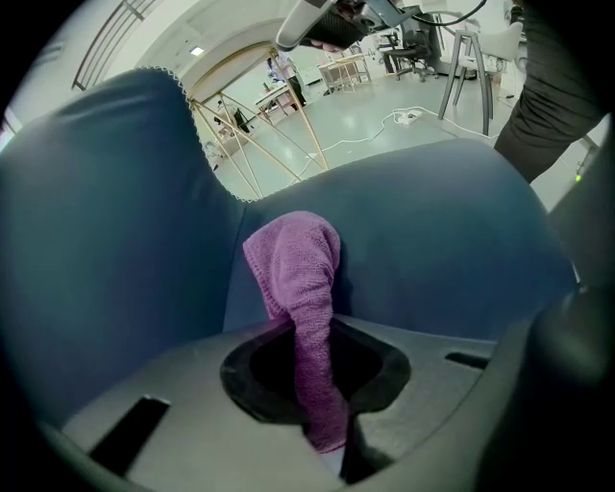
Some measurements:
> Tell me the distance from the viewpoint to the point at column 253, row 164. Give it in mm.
1400 millimetres
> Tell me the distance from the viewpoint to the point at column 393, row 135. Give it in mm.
718 millimetres
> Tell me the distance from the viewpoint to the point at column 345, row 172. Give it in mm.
157 millimetres
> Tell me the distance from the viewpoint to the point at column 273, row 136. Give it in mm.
1554 millimetres
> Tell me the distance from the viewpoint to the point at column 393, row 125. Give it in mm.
756 millimetres
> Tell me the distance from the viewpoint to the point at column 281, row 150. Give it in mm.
1244 millimetres
